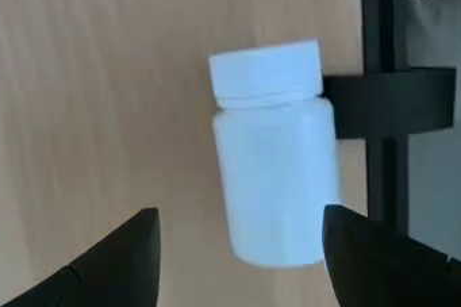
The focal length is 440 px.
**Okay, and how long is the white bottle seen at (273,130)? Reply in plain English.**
At full length, the white bottle seen at (273,130) measures close to 7.0 cm.

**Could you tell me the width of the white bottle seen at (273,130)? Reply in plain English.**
To grasp the white bottle seen at (273,130), the gripper must open about 3.8 cm.

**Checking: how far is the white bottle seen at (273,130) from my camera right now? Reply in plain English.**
The white bottle seen at (273,130) lies at roughly 13.2 cm from the camera.

